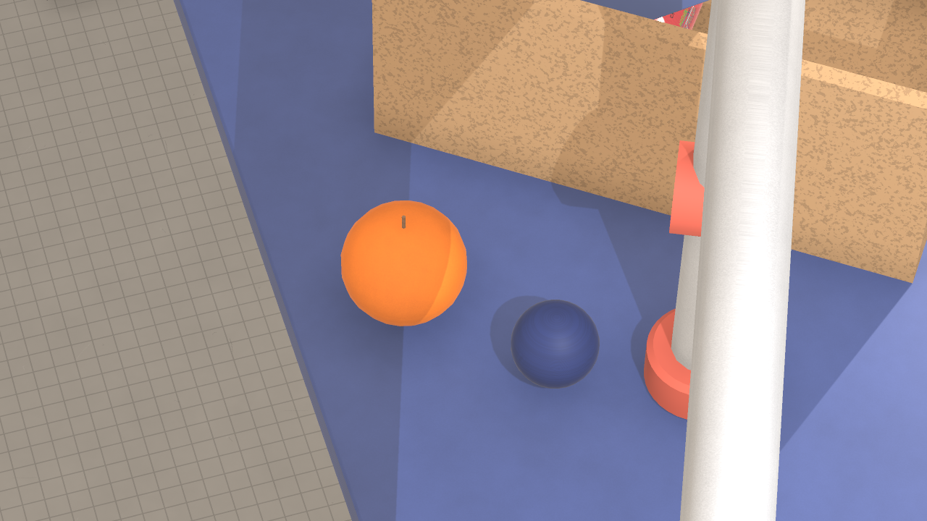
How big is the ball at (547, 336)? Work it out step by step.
Actual size ≈ 5.6 cm
Edges: (523, 312), (586, 375)
Apparent size = √((586 - 523)² + (375 - 312)²) = 89 px
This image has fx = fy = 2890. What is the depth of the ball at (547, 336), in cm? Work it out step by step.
Depth = focal length · actual size / apparent size = 2890 · 5.6 / 89 = 181.8 cm
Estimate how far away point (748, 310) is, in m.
1.343
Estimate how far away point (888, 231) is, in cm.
187.9
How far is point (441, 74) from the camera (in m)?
1.914
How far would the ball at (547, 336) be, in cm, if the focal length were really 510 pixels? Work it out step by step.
Depth = focal length · actual size / apparent size = 510 · 5.6 / 89 = 32.1 cm
